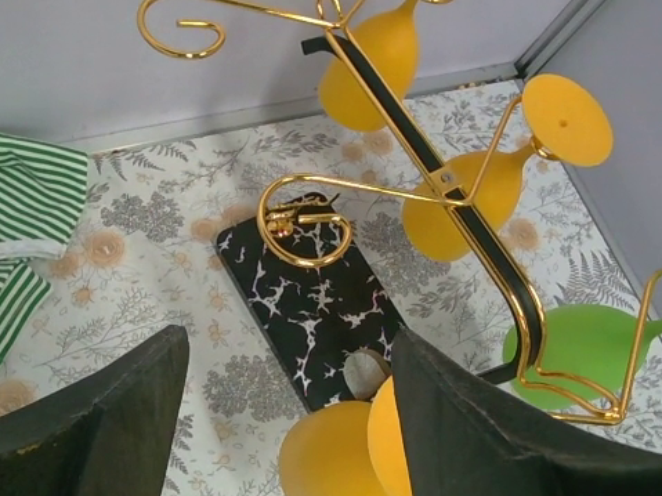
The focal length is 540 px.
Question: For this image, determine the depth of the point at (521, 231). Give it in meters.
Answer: 0.709 meters

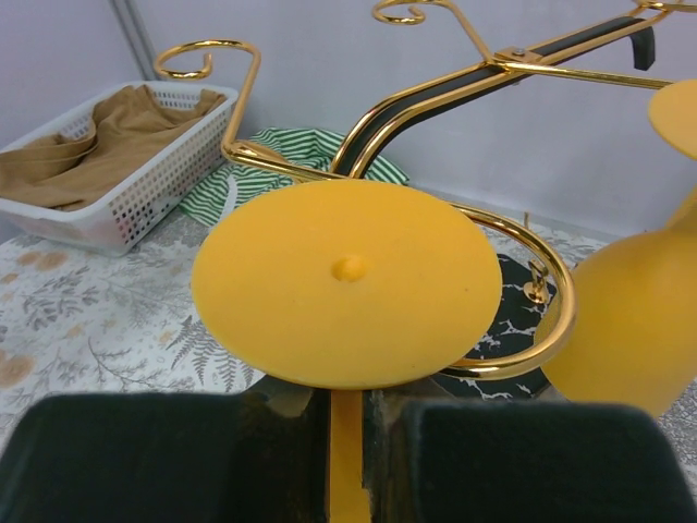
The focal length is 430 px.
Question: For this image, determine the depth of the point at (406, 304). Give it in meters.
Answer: 0.096 meters

